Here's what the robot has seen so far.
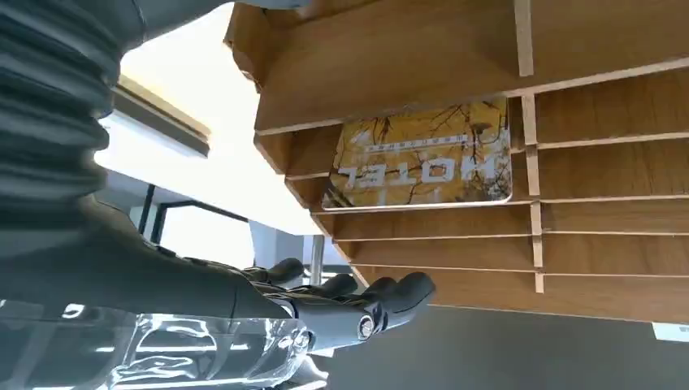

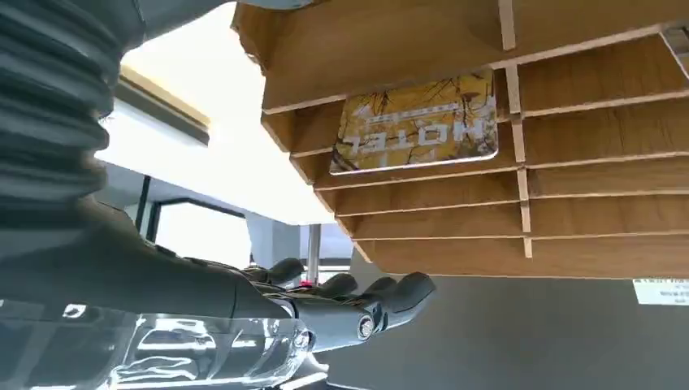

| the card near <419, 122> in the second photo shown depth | 0.11 m |
